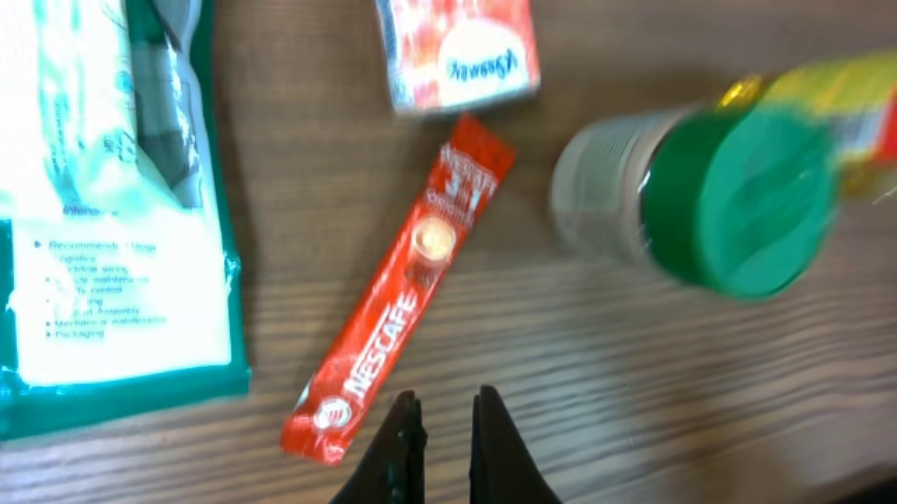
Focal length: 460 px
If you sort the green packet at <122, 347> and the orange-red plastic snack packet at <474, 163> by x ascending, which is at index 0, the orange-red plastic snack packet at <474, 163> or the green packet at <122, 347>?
the green packet
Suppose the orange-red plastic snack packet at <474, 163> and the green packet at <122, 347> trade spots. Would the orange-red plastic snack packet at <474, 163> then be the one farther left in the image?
yes
